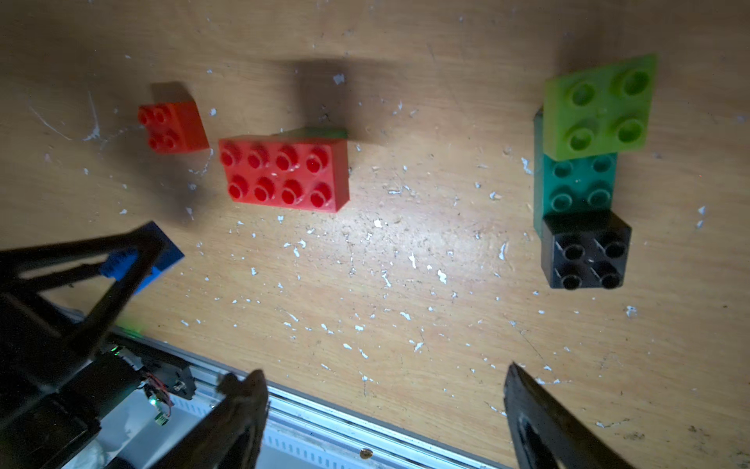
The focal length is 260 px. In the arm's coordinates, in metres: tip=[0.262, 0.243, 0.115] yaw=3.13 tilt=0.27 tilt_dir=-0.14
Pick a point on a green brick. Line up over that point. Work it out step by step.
Green brick: at (597, 101)
Spot straight below the gripper: (421, 243)
Gap right in the image ≈ 0.068 m
Gap up in the image ≈ 0.087 m
Image right, in the arm's axes = (cos(yaw), sin(yaw)) = (cos(3.13), sin(3.13)) = (-1.000, 0.012)
Image up, in the arm's axes = (-sin(yaw), cos(yaw)) = (-0.012, -1.000)
Move = gap right · image right + gap up · image up = 0.068 · (-1.000, 0.012) + 0.087 · (-0.012, -1.000) = (-0.069, -0.086) m
New position = tip + move = (0.262, 0.243) + (-0.069, -0.086) = (0.193, 0.157) m
Length of the move = √((-0.069)² + (-0.086)²) = 0.110 m
Lined up before moving (within 0.02 m)? 0.110 ≥ 0.02, so no
